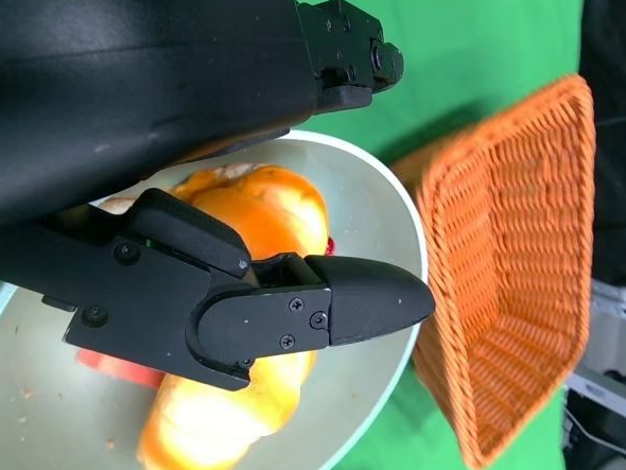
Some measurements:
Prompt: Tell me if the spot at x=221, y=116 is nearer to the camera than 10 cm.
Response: yes

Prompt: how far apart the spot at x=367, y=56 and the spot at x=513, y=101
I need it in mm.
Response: 309 mm

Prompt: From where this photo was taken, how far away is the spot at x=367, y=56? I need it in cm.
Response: 12.5 cm

